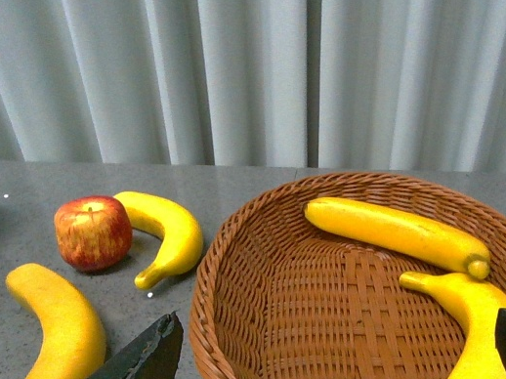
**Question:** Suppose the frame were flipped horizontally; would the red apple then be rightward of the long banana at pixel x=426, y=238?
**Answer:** yes

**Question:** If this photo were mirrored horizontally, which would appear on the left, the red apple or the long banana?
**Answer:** the long banana

